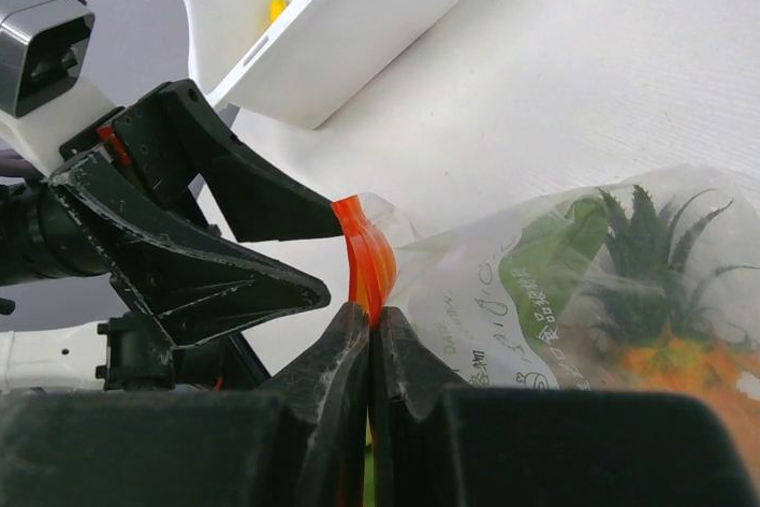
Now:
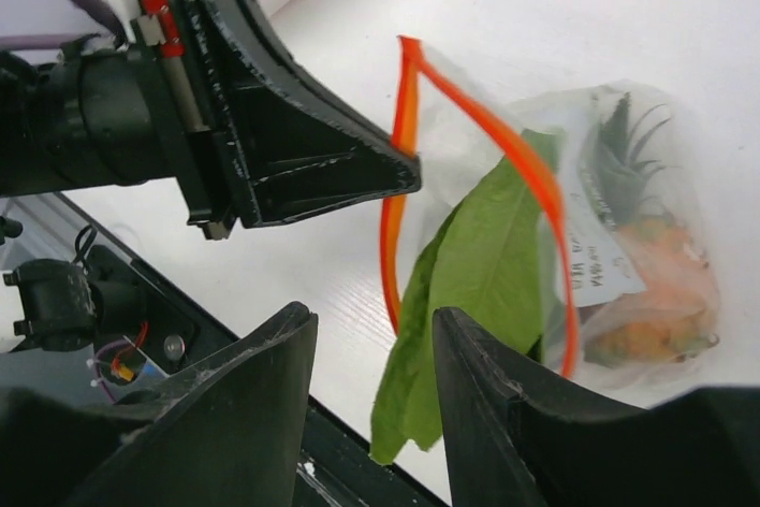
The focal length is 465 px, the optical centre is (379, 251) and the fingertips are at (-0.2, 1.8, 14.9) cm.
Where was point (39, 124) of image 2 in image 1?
[10, 230]
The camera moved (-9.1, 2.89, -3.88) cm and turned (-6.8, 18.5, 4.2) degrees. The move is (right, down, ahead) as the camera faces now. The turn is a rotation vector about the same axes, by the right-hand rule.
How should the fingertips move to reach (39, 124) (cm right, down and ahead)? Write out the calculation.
Match in image 1: (10, 230)
Lens distortion: small
Corrected for the turn = (10, 230) rotated by (6.8, -18.5, -4.2) degrees = (-346, 199)
Shift in x = -346 - 39 = -385 px
Pixels from centre = -346 - 379 = -725 px
Depth = (focal length * move right - pixels from centre * move ahead) / shift = (465 * (-9.1) - (-725) * (-3.88)) / (-385) = (-4231.5 - 2813) / (-385) = -7044.5 / (-385) = 18.3 cm
Right of the camera: about -13.6 cm
Down from the camera: about -5.1 cm
Offset = (right, down, depth) - fingertips = (-13.6, -5.1, 18.3) - (-0.2, 1.8, 14.9) = (-13.4, -6.9, 3.4) cm
Between the fingers? no
